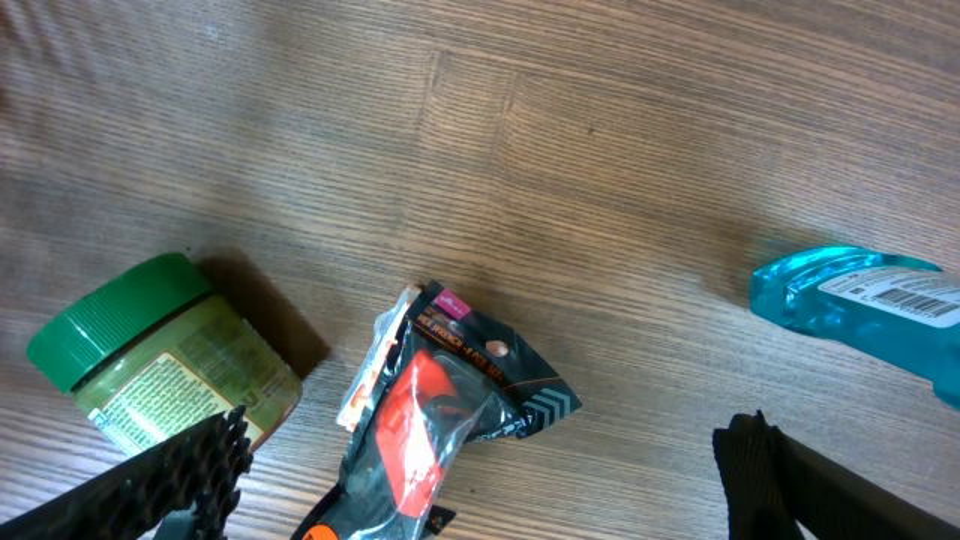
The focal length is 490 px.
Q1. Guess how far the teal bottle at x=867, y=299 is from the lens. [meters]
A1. 0.183 m

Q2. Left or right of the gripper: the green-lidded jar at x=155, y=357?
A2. Left

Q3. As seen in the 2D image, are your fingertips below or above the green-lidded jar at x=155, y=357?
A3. Below

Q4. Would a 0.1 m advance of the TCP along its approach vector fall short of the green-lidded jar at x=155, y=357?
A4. No

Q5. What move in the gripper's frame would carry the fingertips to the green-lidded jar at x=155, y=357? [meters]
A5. Left: 0.119 m / down: 0.035 m / forward: 0.074 m

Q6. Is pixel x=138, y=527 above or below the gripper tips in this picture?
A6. Below

